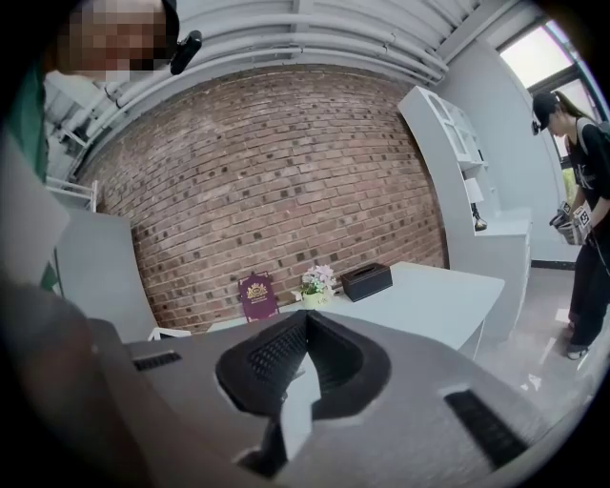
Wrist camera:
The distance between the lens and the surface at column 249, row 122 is 72.0 cm.
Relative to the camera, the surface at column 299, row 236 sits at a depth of 76.4 cm.
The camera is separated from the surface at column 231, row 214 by 71.1 cm.
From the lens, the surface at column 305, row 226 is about 76.9 cm away.
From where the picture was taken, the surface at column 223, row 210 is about 70.4 cm away.
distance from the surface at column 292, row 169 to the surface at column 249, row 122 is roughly 44.3 cm
